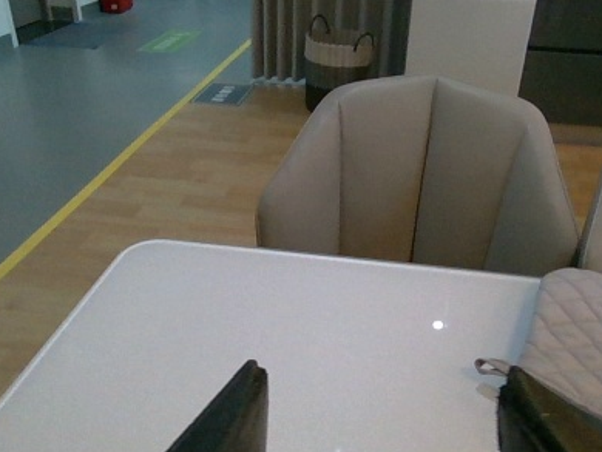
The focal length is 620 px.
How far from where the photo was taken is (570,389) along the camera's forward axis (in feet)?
1.754

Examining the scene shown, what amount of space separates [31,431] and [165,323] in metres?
0.183

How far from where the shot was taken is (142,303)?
72.2cm

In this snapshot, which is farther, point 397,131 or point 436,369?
point 397,131

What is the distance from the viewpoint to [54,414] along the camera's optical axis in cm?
56.5

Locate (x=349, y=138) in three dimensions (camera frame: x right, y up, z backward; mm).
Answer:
(73, 130, -919)

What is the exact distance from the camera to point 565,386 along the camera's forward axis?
1.766ft

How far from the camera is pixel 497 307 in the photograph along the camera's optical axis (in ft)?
2.319

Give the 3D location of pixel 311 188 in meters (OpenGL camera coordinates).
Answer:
(0.016, 0.054, -0.920)

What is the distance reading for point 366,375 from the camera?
0.607 metres

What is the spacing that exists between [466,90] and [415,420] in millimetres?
530

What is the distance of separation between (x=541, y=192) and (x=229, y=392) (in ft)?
2.726

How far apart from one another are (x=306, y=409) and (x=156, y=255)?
1.128ft

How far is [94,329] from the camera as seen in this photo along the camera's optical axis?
2.223 ft

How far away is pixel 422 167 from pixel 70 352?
55.8 cm

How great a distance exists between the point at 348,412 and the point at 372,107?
493 millimetres

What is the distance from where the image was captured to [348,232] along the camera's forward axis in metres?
0.972

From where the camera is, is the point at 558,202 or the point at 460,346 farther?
the point at 558,202

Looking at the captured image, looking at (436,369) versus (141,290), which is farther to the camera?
(141,290)

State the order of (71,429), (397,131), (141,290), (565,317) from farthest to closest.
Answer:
1. (397,131)
2. (141,290)
3. (565,317)
4. (71,429)

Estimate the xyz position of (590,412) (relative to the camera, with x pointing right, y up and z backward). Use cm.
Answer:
(25.0, -16.1, -51.3)

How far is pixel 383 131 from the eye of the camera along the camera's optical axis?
914 millimetres

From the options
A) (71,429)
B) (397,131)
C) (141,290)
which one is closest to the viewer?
(71,429)
